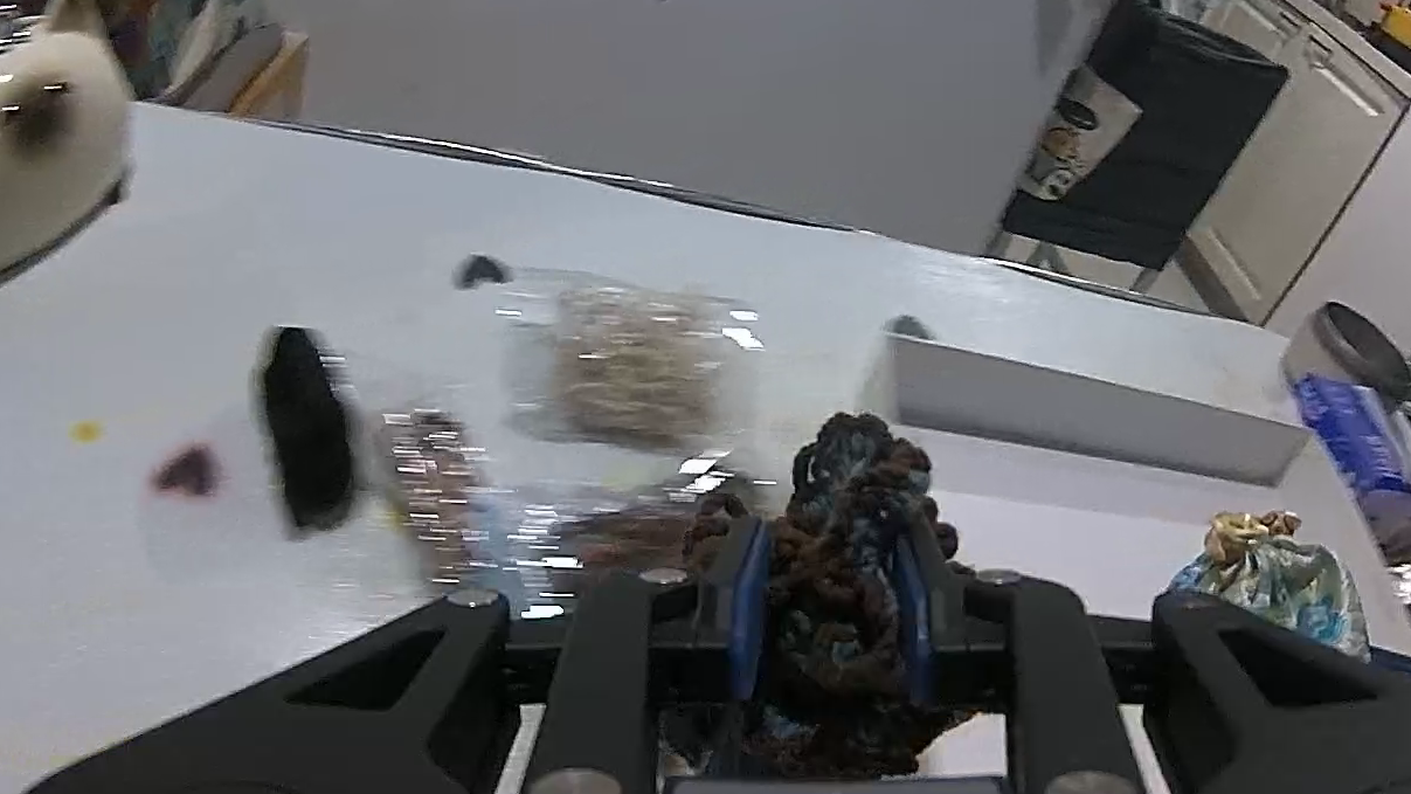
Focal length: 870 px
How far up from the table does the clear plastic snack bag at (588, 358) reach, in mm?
It's 35mm tall.

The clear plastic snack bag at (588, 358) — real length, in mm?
I make the clear plastic snack bag at (588, 358) about 129mm.

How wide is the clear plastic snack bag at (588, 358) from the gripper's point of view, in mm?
I'd estimate 78mm.

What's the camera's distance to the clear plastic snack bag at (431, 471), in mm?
322mm, roughly.

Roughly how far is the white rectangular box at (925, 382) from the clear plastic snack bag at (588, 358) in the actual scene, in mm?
174mm or so.

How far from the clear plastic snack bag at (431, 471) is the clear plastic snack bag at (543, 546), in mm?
It's about 59mm.

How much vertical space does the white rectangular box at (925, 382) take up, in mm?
I'd say 42mm.

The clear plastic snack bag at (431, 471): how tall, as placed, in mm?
It's 23mm tall.

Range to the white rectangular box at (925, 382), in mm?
That's 458mm.

